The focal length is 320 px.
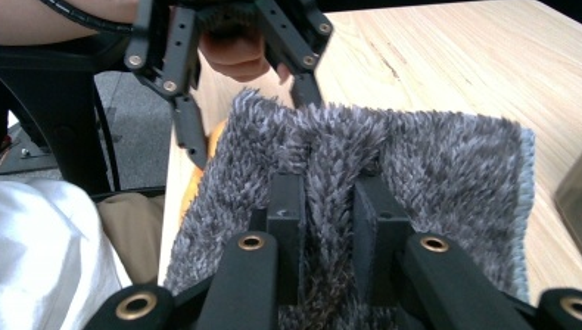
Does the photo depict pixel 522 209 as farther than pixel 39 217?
No

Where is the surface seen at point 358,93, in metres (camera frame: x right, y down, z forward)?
(0.077, -0.081, 0.366)

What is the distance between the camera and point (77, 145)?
1.498ft

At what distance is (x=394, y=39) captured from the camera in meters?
0.456

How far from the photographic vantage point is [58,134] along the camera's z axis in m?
0.440

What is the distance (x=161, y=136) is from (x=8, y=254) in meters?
1.102

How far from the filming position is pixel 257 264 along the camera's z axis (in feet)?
0.204

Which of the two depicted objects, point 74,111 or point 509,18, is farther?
point 509,18

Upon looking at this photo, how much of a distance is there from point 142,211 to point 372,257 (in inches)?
12.98

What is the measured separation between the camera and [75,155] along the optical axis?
1.533 feet

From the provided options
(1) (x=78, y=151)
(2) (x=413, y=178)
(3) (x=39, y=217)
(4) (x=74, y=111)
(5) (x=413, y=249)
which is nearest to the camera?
(5) (x=413, y=249)

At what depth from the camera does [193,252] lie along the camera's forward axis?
9.5 cm

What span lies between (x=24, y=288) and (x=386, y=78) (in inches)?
15.78

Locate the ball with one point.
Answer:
(214,139)

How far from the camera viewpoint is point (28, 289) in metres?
0.238

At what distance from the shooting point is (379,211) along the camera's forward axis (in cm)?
7.5

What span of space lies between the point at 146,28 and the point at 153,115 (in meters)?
1.336

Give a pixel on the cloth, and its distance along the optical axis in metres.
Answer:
(341, 174), 0.087 metres

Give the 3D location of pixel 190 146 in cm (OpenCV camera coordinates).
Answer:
(-4.9, -0.9, 15.7)
